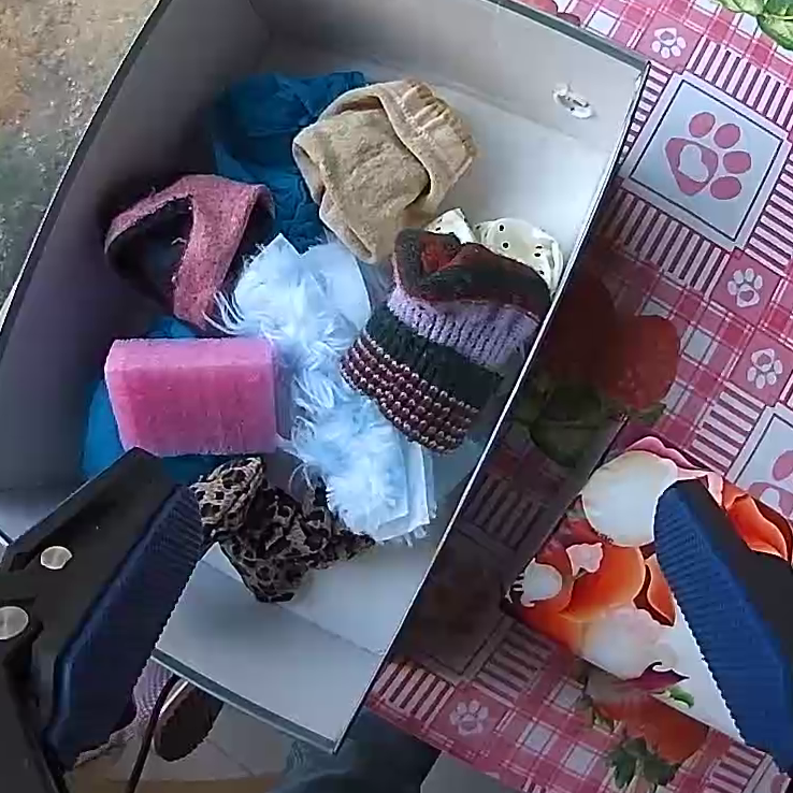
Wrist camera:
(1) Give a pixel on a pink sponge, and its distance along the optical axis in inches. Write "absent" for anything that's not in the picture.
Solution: x=191, y=395, 9.8 in
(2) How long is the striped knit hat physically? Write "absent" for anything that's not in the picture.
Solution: approximately 2.9 in
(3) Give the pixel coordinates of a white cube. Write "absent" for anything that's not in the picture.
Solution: absent
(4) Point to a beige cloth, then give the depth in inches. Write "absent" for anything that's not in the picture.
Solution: x=388, y=164, 10.6 in
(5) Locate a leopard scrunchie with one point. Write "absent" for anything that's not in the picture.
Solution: x=275, y=535
